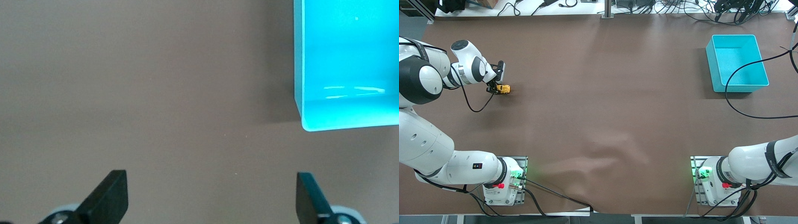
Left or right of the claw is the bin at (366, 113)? right
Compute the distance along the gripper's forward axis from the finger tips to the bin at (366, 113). approx. 325 millimetres
